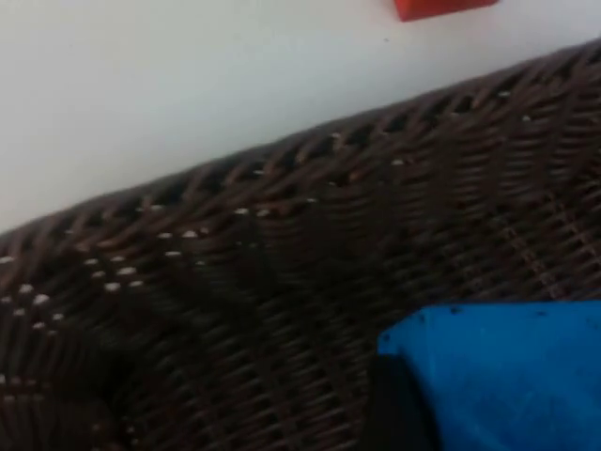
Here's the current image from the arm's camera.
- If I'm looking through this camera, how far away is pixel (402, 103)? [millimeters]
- Approximately 178 mm.
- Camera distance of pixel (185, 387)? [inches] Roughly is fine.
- Its depth is about 8 in.
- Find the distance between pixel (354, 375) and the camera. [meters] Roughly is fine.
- 0.10 m or so.
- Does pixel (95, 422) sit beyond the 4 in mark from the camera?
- yes
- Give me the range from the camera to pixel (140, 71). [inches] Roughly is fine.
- Close to 10 in.
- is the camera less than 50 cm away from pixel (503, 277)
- yes
